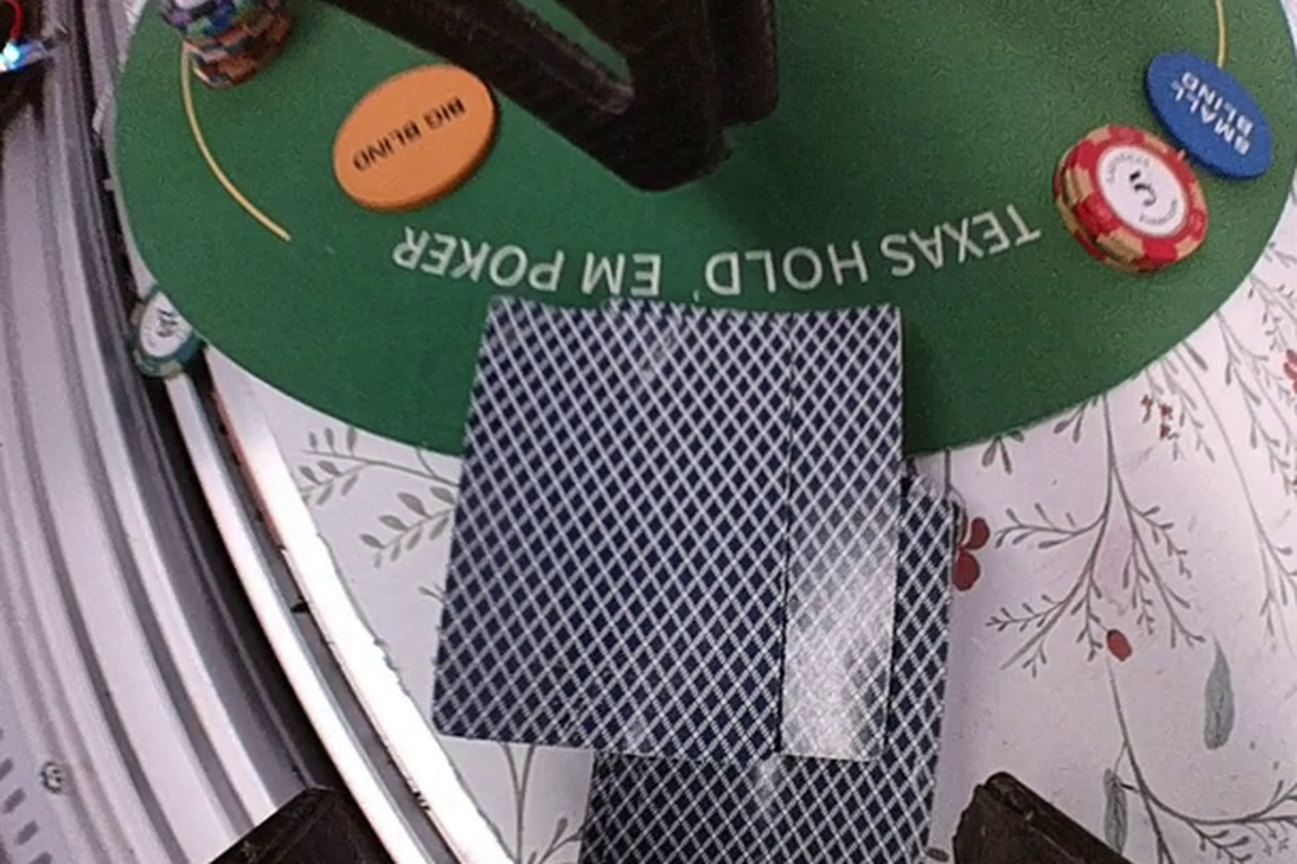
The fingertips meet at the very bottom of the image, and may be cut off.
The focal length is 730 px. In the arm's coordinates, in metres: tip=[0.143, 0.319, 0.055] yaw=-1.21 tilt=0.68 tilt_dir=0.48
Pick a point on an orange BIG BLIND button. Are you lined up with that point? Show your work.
Orange BIG BLIND button: at (414, 139)
Where the gripper would land, going straight down: (672, 791)
Offset right in the image: about -0.066 m
Offset up in the image: about 0.159 m
Image right, in the arm's axes = (cos(yaw), sin(yaw)) = (cos(-1.21), sin(-1.21)) = (0.353, -0.936)
Image up, in the arm's axes = (-sin(yaw), cos(yaw)) = (0.936, 0.353)
Move = offset right * image right + offset up * image up = -0.066 * (0.353, -0.936) + 0.159 * (0.936, 0.353) = (0.126, 0.118) m
Goal = tip + move = (0.143, 0.319) + (0.126, 0.118) = (0.269, 0.437) m
Length of the move = sqrt(0.126^2 + 0.118^2) = 0.173 m
Lined up (within 0.02 m)? 0.173 >= 0.02, so no
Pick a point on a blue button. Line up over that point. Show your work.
Blue button: at (1210, 114)
Where the gripper would land, going straight down: (672, 791)
Offset right in the image: about 0.170 m
Offset up in the image: about 0.164 m
Image right, in the arm's axes = (cos(yaw), sin(yaw)) = (cos(-1.21), sin(-1.21)) = (0.353, -0.936)
Image up, in the arm's axes = (-sin(yaw), cos(yaw)) = (0.936, 0.353)
Move = offset right * image right + offset up * image up = 0.170 * (0.353, -0.936) + 0.164 * (0.936, 0.353) = (0.214, -0.101) m
Goal = tip + move = (0.143, 0.319) + (0.214, -0.101) = (0.357, 0.218) m
Length of the move = sqrt(0.214^2 + (-0.101)^2) = 0.237 m
Lined up to begin with (within 0.02 m)? 0.237 >= 0.02, so no
